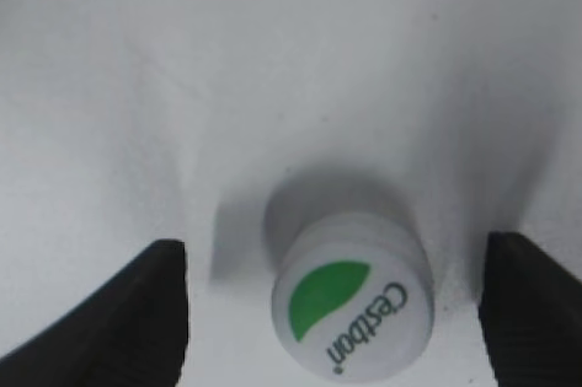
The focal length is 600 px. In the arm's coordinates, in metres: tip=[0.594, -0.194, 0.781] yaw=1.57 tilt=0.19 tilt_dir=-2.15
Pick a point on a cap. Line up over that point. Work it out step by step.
Cap: at (352, 315)
Going straight down, the gripper lands at: (339, 284)
Offset right in the image ~ 0.005 m
Offset up in the image ~ 0.002 m
Image right, in the arm's axes = (cos(yaw), sin(yaw)) = (cos(1.57), sin(1.57)) = (0.001, 1.000)
Image up, in the arm's axes = (-sin(yaw), cos(yaw)) = (-1.000, 0.001)
Move = offset right * image right + offset up * image up = 0.005 * (0.001, 1.000) + 0.002 * (-1.000, 0.001) = (-0.002, 0.005) m
Goal = tip + move = (0.594, -0.194) + (-0.002, 0.005) = (0.592, -0.189) m
Length of the move = sqrt((-0.002)**2 + 0.005**2) = 0.005 m
Already lined up (within 0.02 m)? 0.005 < 0.02, so yes
